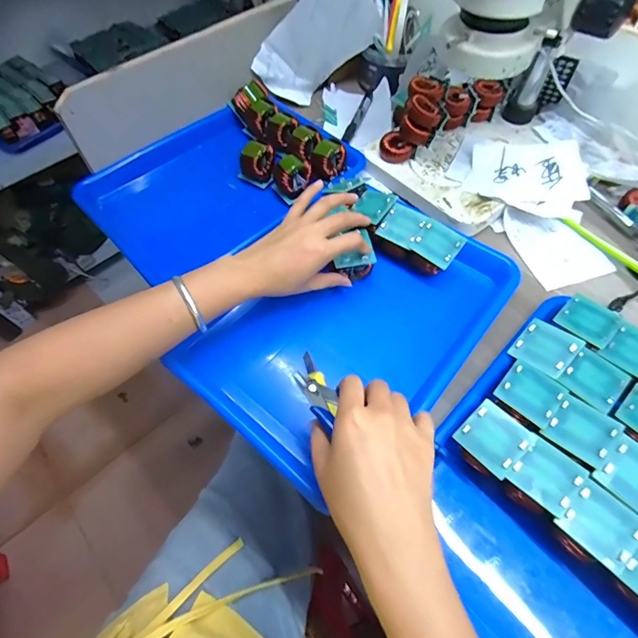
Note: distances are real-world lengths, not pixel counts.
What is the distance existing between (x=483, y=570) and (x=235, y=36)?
0.697 metres

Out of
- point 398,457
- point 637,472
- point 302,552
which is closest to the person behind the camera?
point 398,457

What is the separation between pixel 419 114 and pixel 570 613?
52.1cm

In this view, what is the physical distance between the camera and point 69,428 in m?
1.114

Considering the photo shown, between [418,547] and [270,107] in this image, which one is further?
[270,107]

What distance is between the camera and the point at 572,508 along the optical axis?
0.932ft

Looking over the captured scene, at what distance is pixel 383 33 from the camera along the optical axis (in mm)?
624

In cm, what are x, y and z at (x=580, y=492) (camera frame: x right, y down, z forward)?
(19.5, 12.9, 28.8)

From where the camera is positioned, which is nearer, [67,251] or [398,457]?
[398,457]

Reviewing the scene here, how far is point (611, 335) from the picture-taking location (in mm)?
358

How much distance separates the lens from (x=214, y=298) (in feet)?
1.170

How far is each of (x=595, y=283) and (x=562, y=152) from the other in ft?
0.599

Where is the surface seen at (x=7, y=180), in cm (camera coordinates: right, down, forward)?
(-81.8, -36.5, 101.4)

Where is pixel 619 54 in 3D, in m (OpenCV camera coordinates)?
(0.395, -0.347, 0.507)

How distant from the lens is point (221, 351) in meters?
0.401

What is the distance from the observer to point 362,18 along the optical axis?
59.7 centimetres

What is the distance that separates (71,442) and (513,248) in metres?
1.219

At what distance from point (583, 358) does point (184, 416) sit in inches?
40.20

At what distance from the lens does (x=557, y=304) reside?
396 mm

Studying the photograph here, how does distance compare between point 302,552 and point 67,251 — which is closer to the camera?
point 302,552

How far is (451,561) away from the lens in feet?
0.994

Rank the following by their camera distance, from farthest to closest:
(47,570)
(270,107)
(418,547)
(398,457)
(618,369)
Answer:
1. (47,570)
2. (270,107)
3. (618,369)
4. (398,457)
5. (418,547)

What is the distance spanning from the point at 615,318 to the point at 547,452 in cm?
16.0
